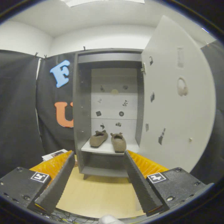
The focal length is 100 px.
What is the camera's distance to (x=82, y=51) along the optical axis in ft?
3.31

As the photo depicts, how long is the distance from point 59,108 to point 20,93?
0.52 m

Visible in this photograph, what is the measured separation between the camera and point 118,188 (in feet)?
1.66

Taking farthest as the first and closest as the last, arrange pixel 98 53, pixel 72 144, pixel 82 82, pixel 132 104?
pixel 72 144
pixel 132 104
pixel 82 82
pixel 98 53

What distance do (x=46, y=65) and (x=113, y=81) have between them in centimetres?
99.6

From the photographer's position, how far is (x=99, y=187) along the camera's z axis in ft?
1.67

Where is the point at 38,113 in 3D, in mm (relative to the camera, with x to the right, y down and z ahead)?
(-862, 10, 986)

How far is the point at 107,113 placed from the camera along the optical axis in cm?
76.7

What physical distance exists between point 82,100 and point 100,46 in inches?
38.36

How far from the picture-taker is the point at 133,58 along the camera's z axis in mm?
472

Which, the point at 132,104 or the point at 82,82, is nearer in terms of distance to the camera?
the point at 82,82

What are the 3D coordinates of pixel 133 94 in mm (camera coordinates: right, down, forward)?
(169, -155, 754)

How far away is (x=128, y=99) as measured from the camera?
0.76m

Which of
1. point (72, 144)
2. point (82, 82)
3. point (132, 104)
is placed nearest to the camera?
point (82, 82)

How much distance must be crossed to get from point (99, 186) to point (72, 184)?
188mm

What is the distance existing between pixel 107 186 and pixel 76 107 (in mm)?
641

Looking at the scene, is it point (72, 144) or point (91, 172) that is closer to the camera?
point (91, 172)

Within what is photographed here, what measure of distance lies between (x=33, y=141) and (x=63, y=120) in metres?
0.53

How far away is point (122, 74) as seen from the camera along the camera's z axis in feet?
2.46

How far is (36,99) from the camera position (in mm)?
979

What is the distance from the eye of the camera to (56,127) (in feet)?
3.24

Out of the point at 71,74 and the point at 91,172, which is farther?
the point at 71,74

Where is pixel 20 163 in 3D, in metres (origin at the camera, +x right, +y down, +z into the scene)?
(-1.053, 0.709, 0.665)
